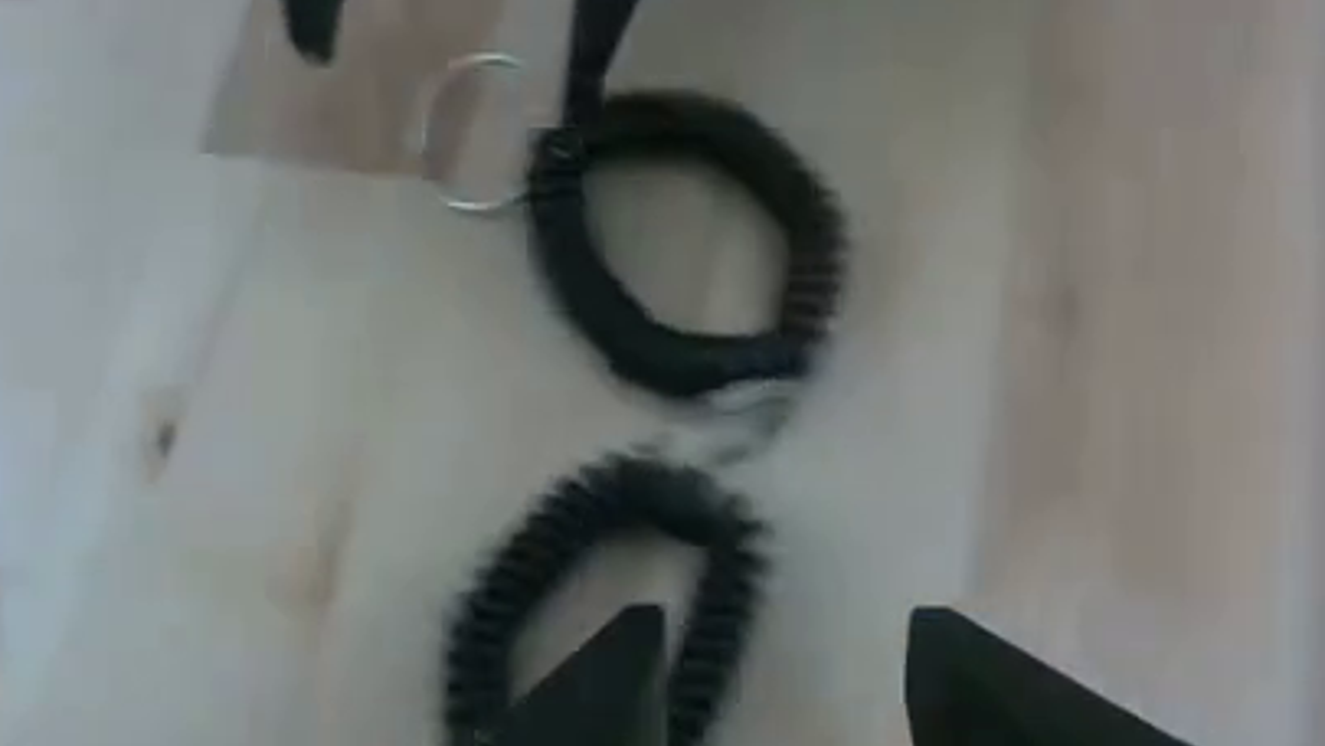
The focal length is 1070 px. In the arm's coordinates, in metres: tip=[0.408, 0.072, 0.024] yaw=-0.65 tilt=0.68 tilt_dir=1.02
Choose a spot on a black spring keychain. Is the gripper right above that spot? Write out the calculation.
Black spring keychain: at (636, 492)
Going straight down, the gripper lands at: (786, 682)
Offset right in the image: about -0.021 m
Offset up in the image: about 0.026 m
Image right, in the arm's axes = (cos(yaw), sin(yaw)) = (cos(-0.65), sin(-0.65)) = (0.796, -0.605)
Image up, in the arm's axes = (-sin(yaw), cos(yaw)) = (0.605, 0.796)
Move = offset right * image right + offset up * image up = -0.021 * (0.796, -0.605) + 0.026 * (0.605, 0.796) = (-0.001, 0.033) m
New position = tip + move = (0.408, 0.072) + (-0.001, 0.033) = (0.407, 0.105) m
Length of the move = sqrt((-0.001)^2 + 0.033^2) = 0.033 m
Lined up (within 0.02 m)? 0.033 >= 0.02, so no
